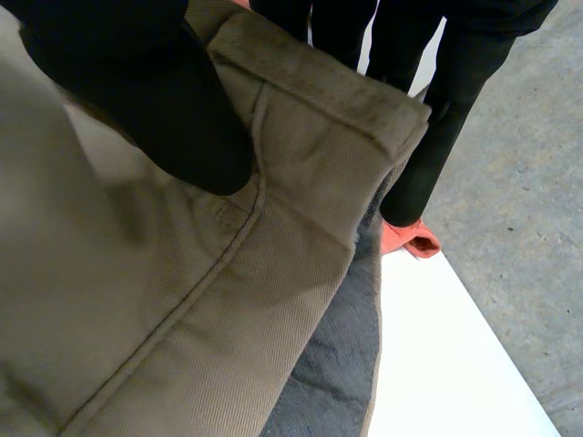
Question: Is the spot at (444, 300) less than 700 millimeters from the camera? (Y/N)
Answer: Y

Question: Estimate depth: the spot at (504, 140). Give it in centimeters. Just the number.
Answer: 58.1

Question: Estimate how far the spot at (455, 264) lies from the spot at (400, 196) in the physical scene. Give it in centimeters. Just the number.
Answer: 48.5

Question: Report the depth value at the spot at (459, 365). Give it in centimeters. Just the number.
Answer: 28.6

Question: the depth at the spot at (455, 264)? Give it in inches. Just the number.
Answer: 21.8

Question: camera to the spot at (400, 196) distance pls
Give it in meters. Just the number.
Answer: 0.129

